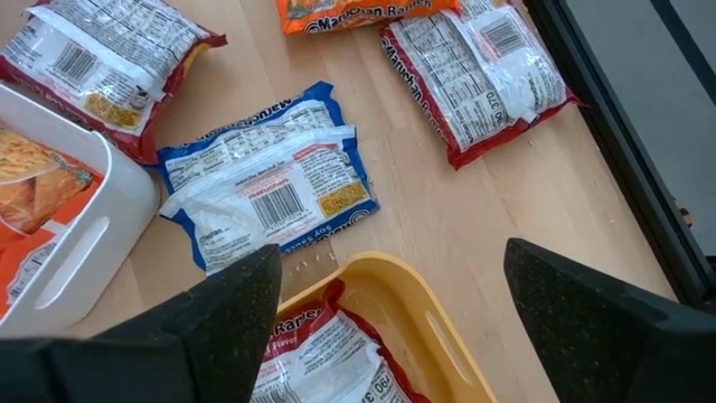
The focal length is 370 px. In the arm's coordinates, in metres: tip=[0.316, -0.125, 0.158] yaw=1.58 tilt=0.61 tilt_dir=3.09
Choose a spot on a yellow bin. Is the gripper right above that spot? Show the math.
Yellow bin: at (420, 308)
Where the gripper would land: (363, 280)
Gap right in the image ~ 0.034 m
Gap up in the image ~ -0.017 m
Image right, in the arm's axes = (cos(yaw), sin(yaw)) = (cos(1.58), sin(1.58)) = (-0.009, 1.000)
Image up, in the arm's axes = (-sin(yaw), cos(yaw)) = (-1.000, -0.009)
Move = gap right * image right + gap up * image up = 0.034 * (-0.009, 1.000) + (-0.017) * (-1.000, -0.009) = (0.017, 0.034) m
New position = tip + move = (0.316, -0.125) + (0.017, 0.034) = (0.333, -0.091) m
Distance to move = sqrt(0.017**2 + 0.034**2) = 0.038 m
Lined up (within 0.02 m)? 0.038 >= 0.02, so no
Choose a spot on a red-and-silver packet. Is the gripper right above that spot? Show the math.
Red-and-silver packet: at (319, 358)
Where the gripper would land: (363, 280)
Gap right in the image ~ -0.027 m
Gap up in the image ~ -0.047 m
Image right, in the arm's axes = (cos(yaw), sin(yaw)) = (cos(1.58), sin(1.58)) = (-0.009, 1.000)
Image up, in the arm's axes = (-sin(yaw), cos(yaw)) = (-1.000, -0.009)
Move = gap right * image right + gap up * image up = -0.027 * (-0.009, 1.000) + (-0.047) * (-1.000, -0.009) = (0.047, -0.027) m
New position = tip + move = (0.316, -0.125) + (0.047, -0.027) = (0.363, -0.152) m
Distance to move = sqrt(0.047**2 + (-0.027)**2) = 0.054 m
Lined up (within 0.02 m)? 0.054 >= 0.02, so no
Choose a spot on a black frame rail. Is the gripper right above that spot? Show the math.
Black frame rail: at (627, 133)
Where the gripper would land: (363, 280)
Gap right in the image ~ 0.215 m
Gap up in the image ~ 0.118 m
Image right, in the arm's axes = (cos(yaw), sin(yaw)) = (cos(1.58), sin(1.58)) = (-0.009, 1.000)
Image up, in the arm's axes = (-sin(yaw), cos(yaw)) = (-1.000, -0.009)
Move = gap right * image right + gap up * image up = 0.215 * (-0.009, 1.000) + 0.118 * (-1.000, -0.009) = (-0.120, 0.214) m
New position = tip + move = (0.316, -0.125) + (-0.120, 0.214) = (0.196, 0.089) m
Distance to move = sqrt((-0.120)**2 + 0.214**2) = 0.245 m
Lined up (within 0.02 m)? 0.245 >= 0.02, so no
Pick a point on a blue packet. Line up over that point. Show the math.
Blue packet: at (269, 184)
Where the gripper would land: (363, 280)
Gap right in the image ~ -0.065 m
Gap up in the image ~ 0.064 m
Image right, in the arm's axes = (cos(yaw), sin(yaw)) = (cos(1.58), sin(1.58)) = (-0.009, 1.000)
Image up, in the arm's axes = (-sin(yaw), cos(yaw)) = (-1.000, -0.009)
Move = gap right * image right + gap up * image up = -0.065 * (-0.009, 1.000) + 0.064 * (-1.000, -0.009) = (-0.063, -0.066) m
New position = tip + move = (0.316, -0.125) + (-0.063, -0.066) = (0.253, -0.191) m
Distance to move = sqrt((-0.063)**2 + (-0.066)**2) = 0.091 m
Lined up before moving (within 0.02 m)? 0.091 >= 0.02, so no
